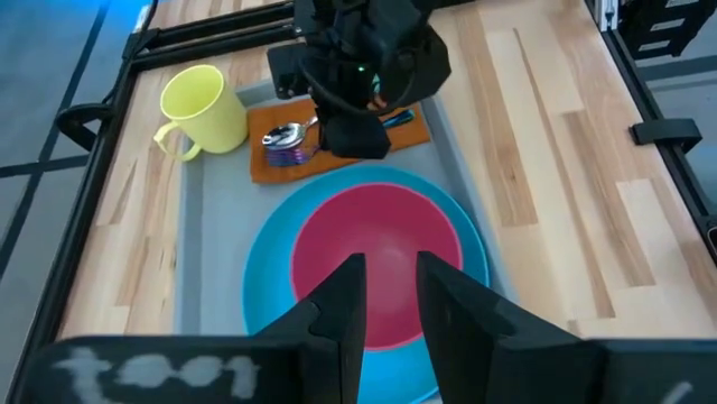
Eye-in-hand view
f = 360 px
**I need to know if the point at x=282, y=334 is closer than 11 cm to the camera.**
Yes

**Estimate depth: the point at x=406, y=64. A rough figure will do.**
28 cm

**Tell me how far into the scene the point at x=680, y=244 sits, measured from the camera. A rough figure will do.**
35 cm

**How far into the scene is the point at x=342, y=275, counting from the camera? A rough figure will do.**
9 cm

